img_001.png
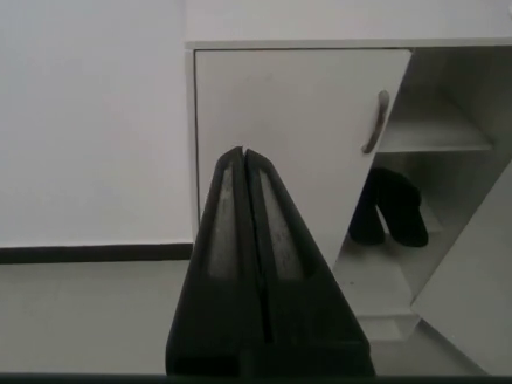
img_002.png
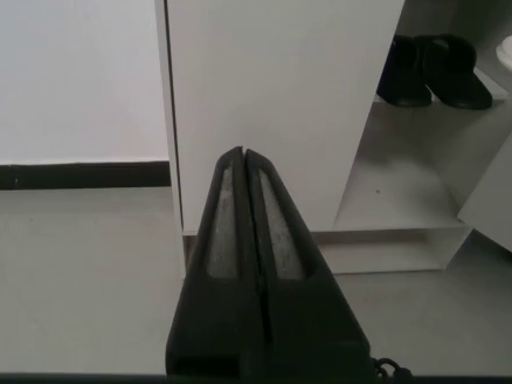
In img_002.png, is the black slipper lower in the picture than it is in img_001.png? No.
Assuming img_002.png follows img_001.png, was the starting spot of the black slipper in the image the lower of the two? Yes.
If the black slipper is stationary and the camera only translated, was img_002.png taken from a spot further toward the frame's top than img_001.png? No.
